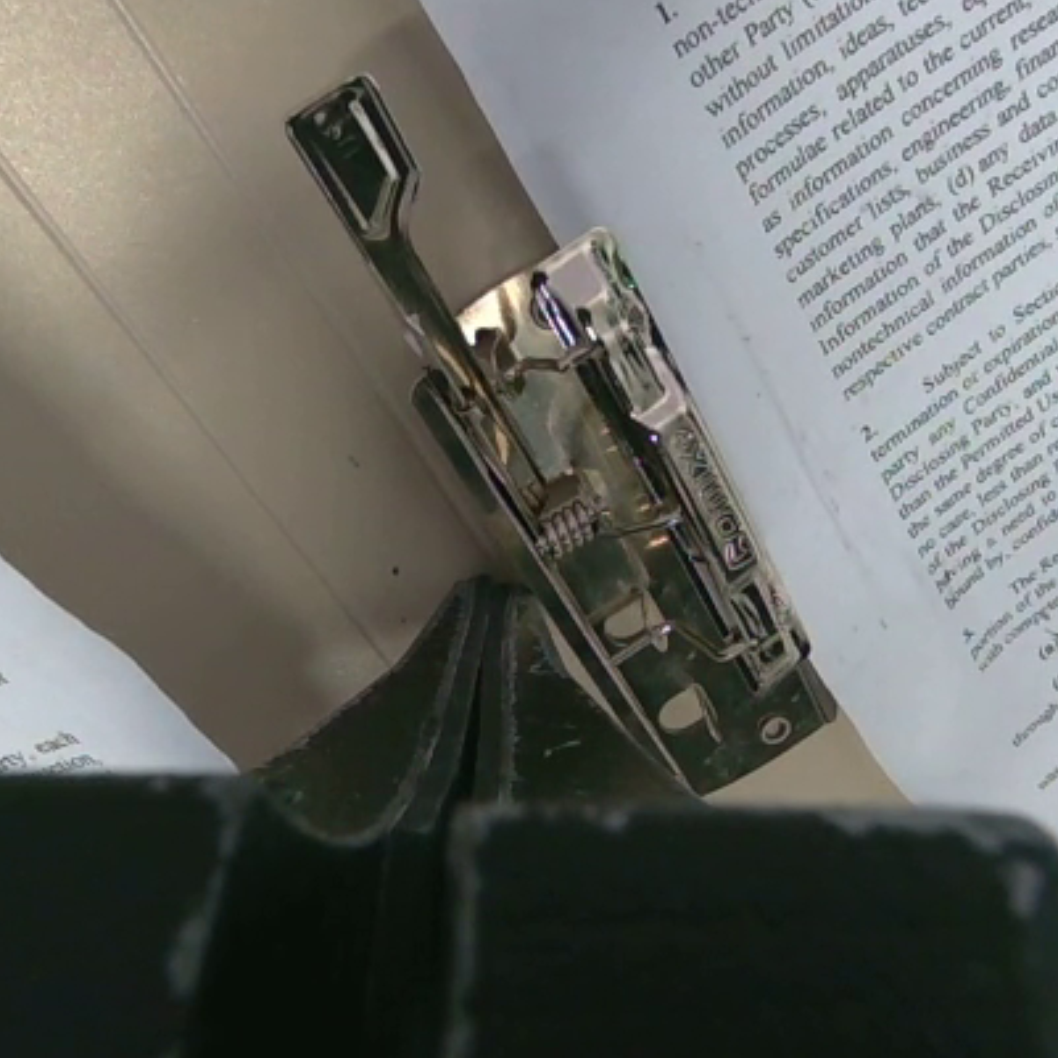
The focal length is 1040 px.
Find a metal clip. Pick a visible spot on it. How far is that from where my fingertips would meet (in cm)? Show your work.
Where the fingertips would meet: at (493, 607), depth ≈ 14.9 cm
Metal clip: at (552, 397), depth ≈ 13.0 cm
Ahead = object depth - fingertip depth = 13.0 - 14.9 = -1.9 cm
Right of the fingertips ≈ 0.8 cm
Down from the fingertips ≈ -2.9 cm
Straight-line distance = √(ahead² + right² + down²) = √((-1.9)² + 0.8² + (-2.9)²) = 3.6 cm
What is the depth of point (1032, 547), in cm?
17.8
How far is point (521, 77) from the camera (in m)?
0.124
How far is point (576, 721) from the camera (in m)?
0.093
